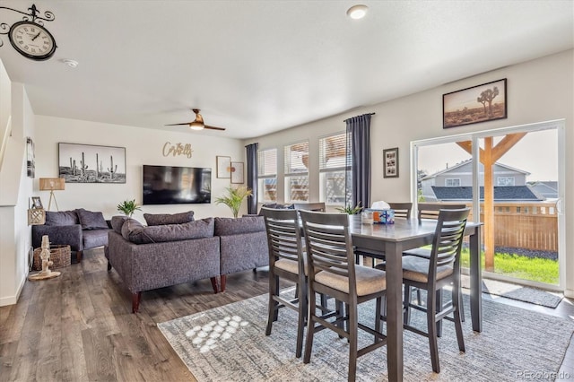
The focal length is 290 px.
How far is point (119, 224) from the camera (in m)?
3.49
